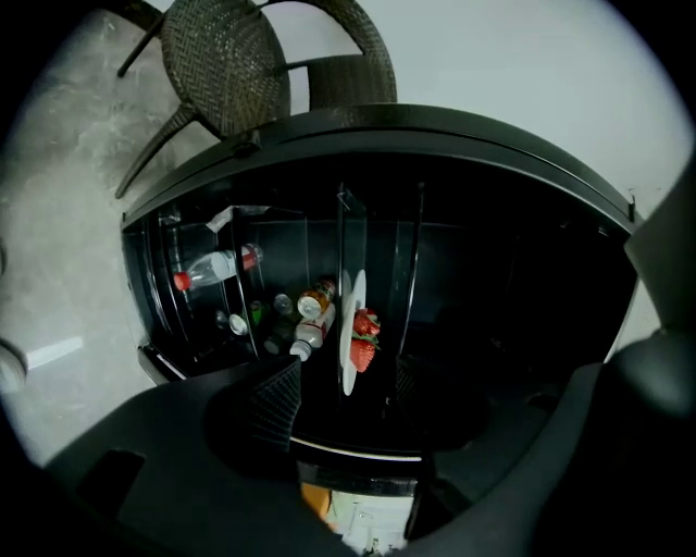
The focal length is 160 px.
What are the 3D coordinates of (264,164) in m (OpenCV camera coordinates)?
(-0.055, -0.074, 0.088)

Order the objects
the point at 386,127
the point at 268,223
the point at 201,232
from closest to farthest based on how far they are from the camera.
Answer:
the point at 386,127
the point at 201,232
the point at 268,223

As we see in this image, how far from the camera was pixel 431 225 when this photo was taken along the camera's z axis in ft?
1.086

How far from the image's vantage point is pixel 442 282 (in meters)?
0.358

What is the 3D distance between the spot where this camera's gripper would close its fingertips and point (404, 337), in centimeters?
9.2

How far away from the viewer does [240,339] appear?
1.141 feet

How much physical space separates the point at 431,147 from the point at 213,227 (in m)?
0.255

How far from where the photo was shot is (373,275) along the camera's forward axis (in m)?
0.370

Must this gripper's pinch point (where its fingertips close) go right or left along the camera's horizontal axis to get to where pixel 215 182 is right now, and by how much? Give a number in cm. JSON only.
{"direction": "left", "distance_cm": 11.7}

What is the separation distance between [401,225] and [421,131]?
0.280 m

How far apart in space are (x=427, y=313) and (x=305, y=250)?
0.342m

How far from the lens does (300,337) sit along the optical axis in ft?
1.045

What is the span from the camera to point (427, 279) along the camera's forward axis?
363 mm

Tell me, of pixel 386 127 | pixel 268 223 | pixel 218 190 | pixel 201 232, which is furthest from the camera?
pixel 268 223

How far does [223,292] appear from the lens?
338 millimetres

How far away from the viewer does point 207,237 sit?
0.303 m

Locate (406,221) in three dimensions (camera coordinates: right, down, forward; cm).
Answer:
(12.2, -12.0, 32.9)

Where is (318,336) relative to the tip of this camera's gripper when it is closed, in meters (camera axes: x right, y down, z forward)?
(-0.073, 0.071, 0.220)

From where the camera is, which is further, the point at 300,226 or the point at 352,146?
the point at 300,226

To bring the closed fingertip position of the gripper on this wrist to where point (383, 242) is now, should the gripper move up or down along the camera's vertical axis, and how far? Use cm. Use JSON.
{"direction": "up", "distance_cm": 13.1}

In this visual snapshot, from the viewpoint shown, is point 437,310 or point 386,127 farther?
point 437,310

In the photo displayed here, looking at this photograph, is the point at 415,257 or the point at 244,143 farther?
the point at 415,257

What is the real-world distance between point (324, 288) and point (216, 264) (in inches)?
9.44

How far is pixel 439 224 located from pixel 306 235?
0.307m

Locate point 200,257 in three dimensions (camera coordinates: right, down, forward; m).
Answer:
(-0.300, -0.041, 0.263)

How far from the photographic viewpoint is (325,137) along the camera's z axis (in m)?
0.077

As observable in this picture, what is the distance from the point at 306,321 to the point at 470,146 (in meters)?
0.365
